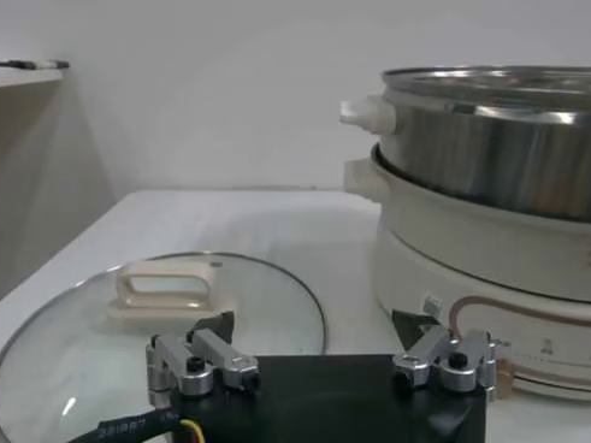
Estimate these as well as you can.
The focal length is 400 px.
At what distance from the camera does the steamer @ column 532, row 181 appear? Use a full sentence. The steamer @ column 532, row 181 has a depth from the camera of 23.6 cm.
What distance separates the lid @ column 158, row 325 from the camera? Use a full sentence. The lid @ column 158, row 325 sits 37.0 cm from the camera.
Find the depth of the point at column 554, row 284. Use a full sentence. The point at column 554, row 284 has a depth from the camera of 25.6 cm.
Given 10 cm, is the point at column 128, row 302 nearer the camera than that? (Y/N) N.
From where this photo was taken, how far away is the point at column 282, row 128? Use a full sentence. From where the picture was taken, the point at column 282, row 128 is about 69.0 cm away.
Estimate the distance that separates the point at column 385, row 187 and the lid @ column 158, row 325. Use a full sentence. The segment joining the point at column 385, row 187 and the lid @ column 158, row 325 has a length of 24.5 cm.
